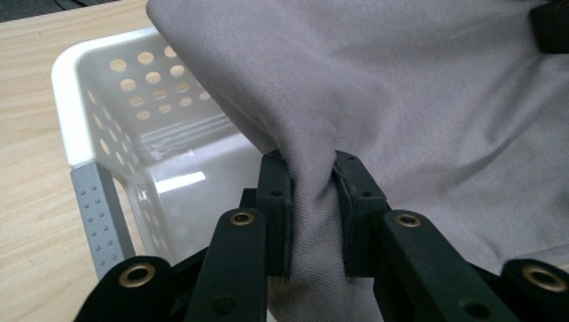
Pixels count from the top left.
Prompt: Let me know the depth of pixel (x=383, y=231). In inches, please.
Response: 2.8 in

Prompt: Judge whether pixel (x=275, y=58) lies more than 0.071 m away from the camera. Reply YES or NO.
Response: YES

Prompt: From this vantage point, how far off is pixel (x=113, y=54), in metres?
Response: 0.151 m

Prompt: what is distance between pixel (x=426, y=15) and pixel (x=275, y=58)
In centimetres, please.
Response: 8.2 cm

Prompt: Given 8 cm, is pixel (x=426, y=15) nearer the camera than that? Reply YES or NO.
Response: NO

